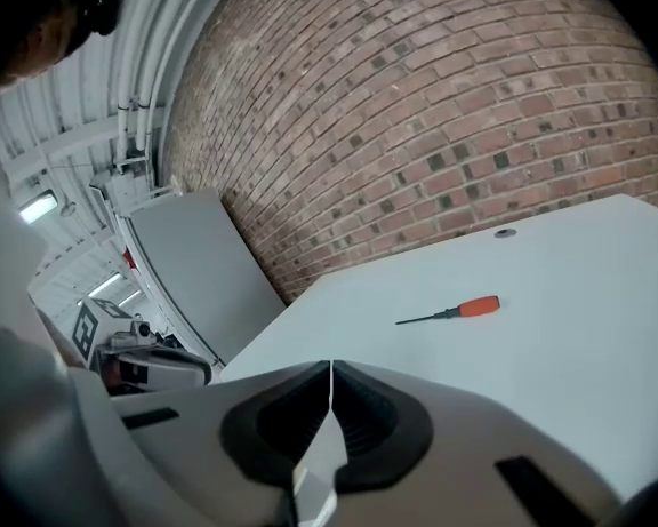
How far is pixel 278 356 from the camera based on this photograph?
385 millimetres

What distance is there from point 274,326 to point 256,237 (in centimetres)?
62.6

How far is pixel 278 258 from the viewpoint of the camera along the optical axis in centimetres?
98.8

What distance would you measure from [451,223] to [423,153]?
22.5 centimetres

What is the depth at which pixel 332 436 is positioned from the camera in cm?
15.2

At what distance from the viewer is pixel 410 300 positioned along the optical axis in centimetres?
33.0

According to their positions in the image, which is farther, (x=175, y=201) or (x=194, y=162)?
(x=194, y=162)

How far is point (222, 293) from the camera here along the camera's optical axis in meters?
0.801

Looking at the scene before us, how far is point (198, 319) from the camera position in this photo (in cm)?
67.7

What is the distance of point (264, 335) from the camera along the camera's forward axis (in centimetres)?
53.8

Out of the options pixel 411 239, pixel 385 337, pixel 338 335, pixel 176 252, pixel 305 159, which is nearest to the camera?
pixel 385 337

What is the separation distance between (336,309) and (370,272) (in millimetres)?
192

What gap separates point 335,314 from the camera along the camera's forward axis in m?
0.439

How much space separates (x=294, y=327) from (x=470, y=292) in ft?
1.475

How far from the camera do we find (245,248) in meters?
0.965

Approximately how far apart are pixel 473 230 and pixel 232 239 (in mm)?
1108

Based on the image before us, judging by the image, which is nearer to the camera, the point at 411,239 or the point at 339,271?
the point at 411,239

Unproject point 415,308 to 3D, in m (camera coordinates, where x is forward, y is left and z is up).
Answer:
(0.300, -0.164, -0.083)

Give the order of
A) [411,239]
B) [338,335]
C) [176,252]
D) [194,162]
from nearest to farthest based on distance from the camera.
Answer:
[338,335] → [411,239] → [176,252] → [194,162]

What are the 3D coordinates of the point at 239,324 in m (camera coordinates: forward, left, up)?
(0.822, 0.478, -0.317)

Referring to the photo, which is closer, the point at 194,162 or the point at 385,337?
the point at 385,337

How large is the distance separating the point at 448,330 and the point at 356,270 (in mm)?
469

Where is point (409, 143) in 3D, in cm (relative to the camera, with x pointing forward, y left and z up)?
(42.6, -23.3, 35.4)
